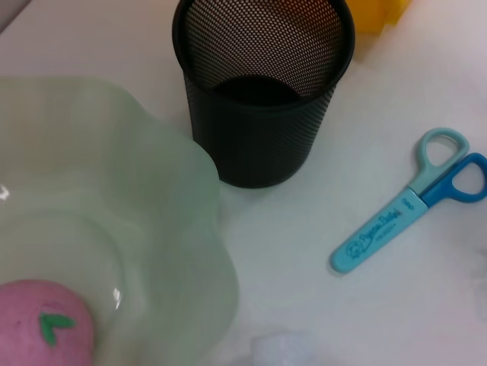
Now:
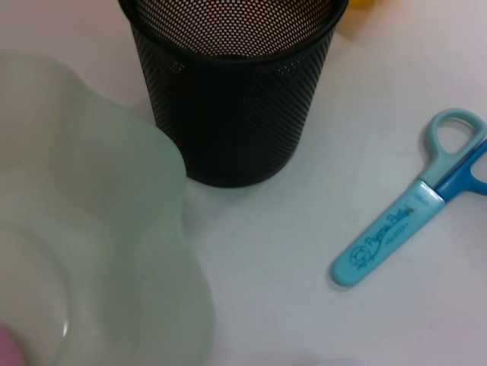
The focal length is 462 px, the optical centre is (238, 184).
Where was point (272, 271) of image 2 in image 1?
[283, 258]
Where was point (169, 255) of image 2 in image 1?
[205, 245]
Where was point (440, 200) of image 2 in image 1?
[424, 206]
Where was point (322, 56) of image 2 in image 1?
[329, 98]
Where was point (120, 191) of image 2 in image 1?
[166, 192]
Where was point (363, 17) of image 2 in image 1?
[371, 41]
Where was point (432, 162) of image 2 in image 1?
[420, 173]
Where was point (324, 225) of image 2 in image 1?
[327, 222]
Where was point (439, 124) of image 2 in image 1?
[428, 141]
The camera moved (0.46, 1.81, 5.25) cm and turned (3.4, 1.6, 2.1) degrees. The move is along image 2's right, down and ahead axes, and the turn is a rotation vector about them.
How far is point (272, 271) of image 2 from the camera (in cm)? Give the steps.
Match in image 1: (283, 258)
Lens distortion: small
Corrected for the turn = (283, 258) rotated by (-3.4, -1.6, -2.1) degrees = (274, 285)
Disparity in y = 285 - 271 = 14 px
Pixels from centre = 285 - 184 = 101 px
Depth = (focal length * move down - pixels from centre * move ahead) / disparity = (462 * 1.81 - 101 * 5.25) / 14 = (836.22 - 530.25) / 14 = 305.97 / 14 = 21.9 cm
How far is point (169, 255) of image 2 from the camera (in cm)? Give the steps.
Match in image 1: (205, 245)
Lens distortion: small
Corrected for the turn = (205, 245) rotated by (-3.4, -1.6, -2.1) degrees = (194, 275)
Disparity in x = 194 - 169 = 25 px
Pixels from centre = 194 - 238 = -44 px
Depth = (focal length * move right - pixels from centre * move ahead) / disparity = (462 * 0.46 - (-44) * 5.25) / 25 = (212.52 - (-231)) / 25 = 443.52 / 25 = 17.7 cm
